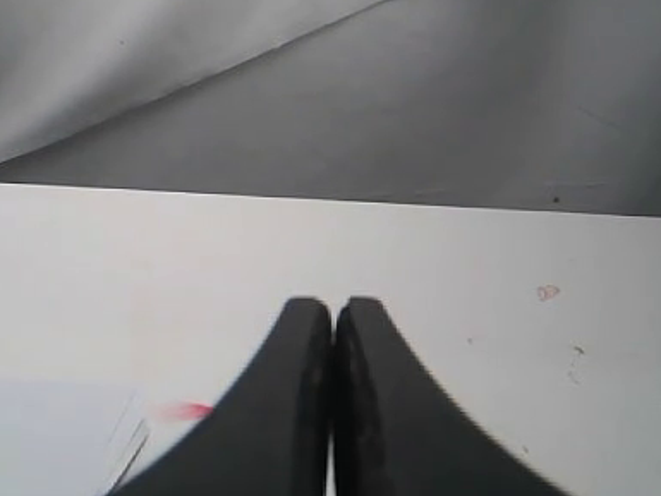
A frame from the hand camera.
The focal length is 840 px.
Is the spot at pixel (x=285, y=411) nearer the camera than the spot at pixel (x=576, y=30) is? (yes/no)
yes
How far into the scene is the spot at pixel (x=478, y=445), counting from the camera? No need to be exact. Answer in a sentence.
It's about 3 inches away.
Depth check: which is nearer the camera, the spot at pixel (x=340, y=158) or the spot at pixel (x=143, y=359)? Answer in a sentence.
The spot at pixel (x=143, y=359) is in front.
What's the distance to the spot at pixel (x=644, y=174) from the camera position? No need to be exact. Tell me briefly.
Estimated at 36 inches.
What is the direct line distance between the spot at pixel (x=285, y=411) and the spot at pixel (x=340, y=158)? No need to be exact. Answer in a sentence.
My estimate is 35 inches.
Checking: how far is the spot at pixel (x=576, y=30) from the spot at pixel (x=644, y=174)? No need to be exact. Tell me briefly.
Close to 7 inches.
